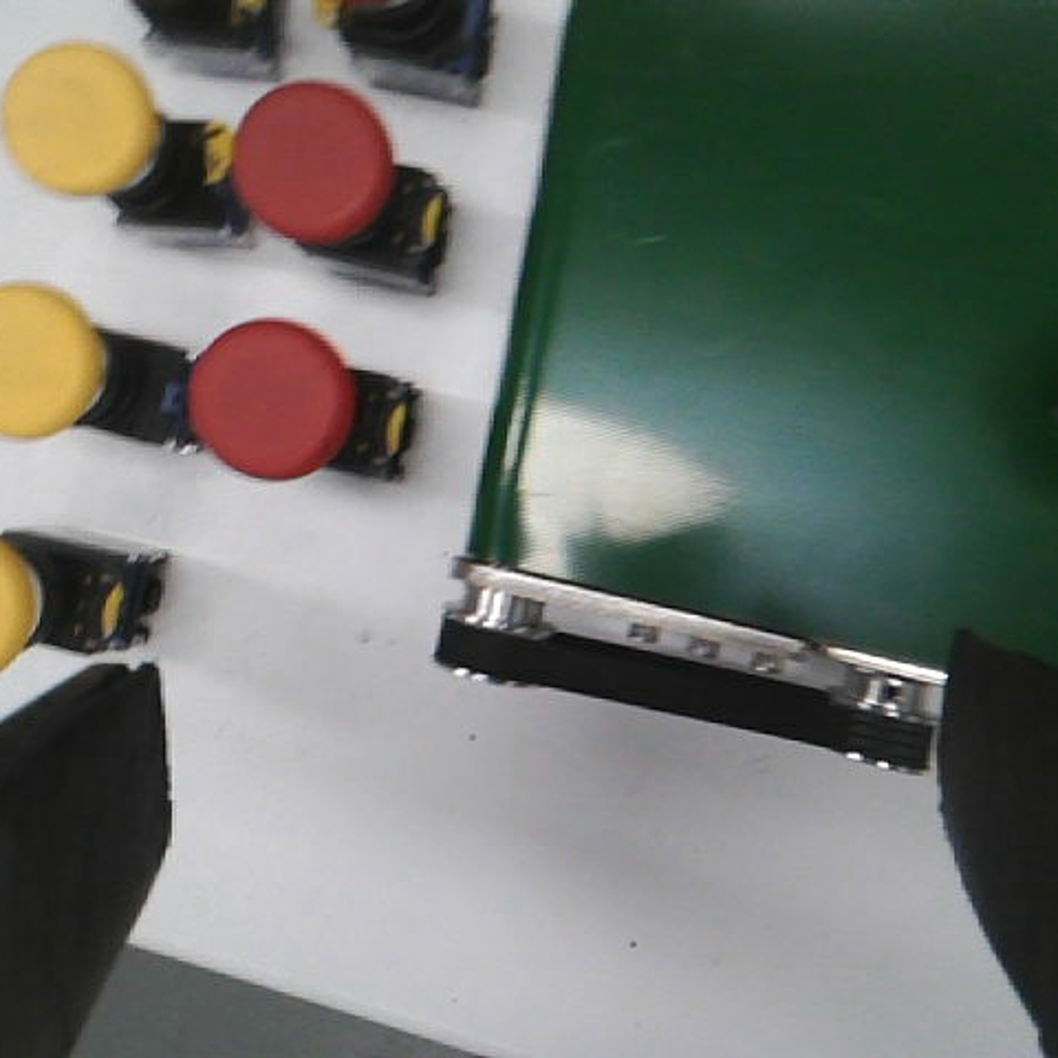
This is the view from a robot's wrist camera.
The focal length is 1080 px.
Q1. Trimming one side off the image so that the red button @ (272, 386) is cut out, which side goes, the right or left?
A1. left

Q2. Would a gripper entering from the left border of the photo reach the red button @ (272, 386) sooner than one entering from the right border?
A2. yes

